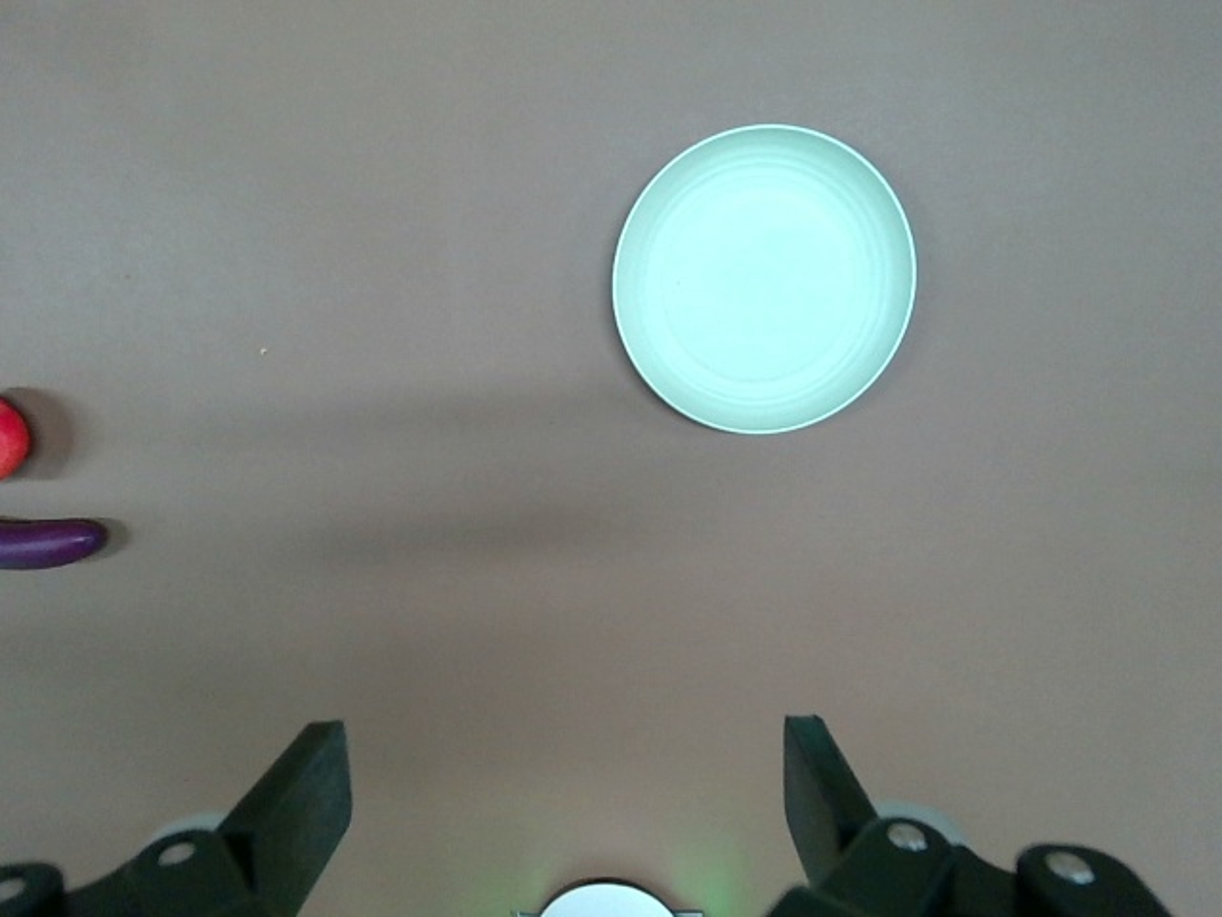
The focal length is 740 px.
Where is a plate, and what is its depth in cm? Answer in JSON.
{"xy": [766, 272], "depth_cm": 56.4}
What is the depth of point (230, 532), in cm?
63.3
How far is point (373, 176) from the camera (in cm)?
56.4
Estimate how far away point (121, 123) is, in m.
0.563
